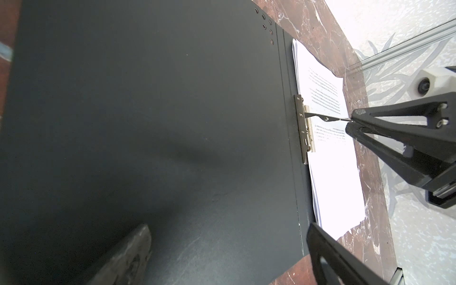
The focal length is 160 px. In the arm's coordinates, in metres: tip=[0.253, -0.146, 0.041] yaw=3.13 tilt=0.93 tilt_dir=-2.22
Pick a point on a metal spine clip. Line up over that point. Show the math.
Metal spine clip: pixel (304, 128)
Going straight down, the gripper lands at: (199, 223)
Error right in the picture ≈ 0.168 m
Error up in the picture ≈ 0.099 m
Picture right, in the arm's axes = (cos(yaw), sin(yaw)) = (cos(3.13), sin(3.13)) = (-1.000, 0.012)
Picture up, in the arm's axes = (-sin(yaw), cos(yaw)) = (-0.012, -1.000)
Move = error right × picture right + error up × picture up = 0.168 × (-1.000, 0.012) + 0.099 × (-0.012, -1.000) = (-0.169, -0.097) m
Goal = tip + move = (0.253, -0.146) + (-0.169, -0.097) = (0.084, -0.243) m
Distance to move = √((-0.169)² + (-0.097)²) = 0.195 m
Lined up before the move (within 0.02 m)? 0.195 ≥ 0.02, so no
